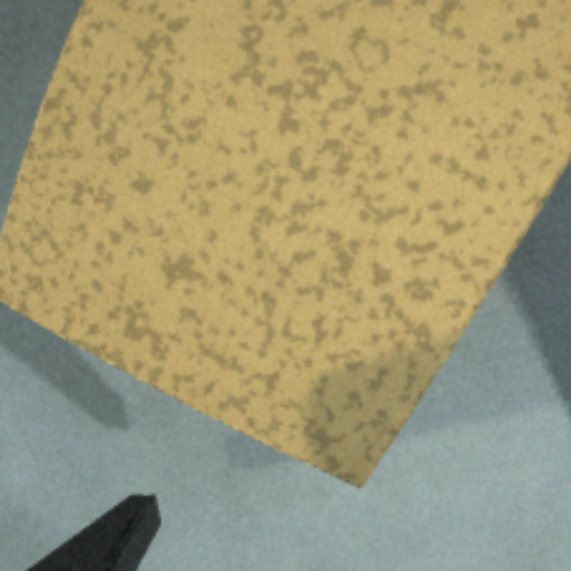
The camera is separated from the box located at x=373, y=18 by 2.6 inches.
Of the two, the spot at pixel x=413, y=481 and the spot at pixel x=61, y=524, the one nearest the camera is the spot at pixel x=413, y=481.
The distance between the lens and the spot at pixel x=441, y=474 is 5.2 inches.
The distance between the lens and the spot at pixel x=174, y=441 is 5.6 inches.
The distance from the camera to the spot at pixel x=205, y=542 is 5.9 inches.
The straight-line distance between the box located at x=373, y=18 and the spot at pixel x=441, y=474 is 4.0 inches.
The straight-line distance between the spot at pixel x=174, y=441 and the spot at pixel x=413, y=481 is 2.2 inches.
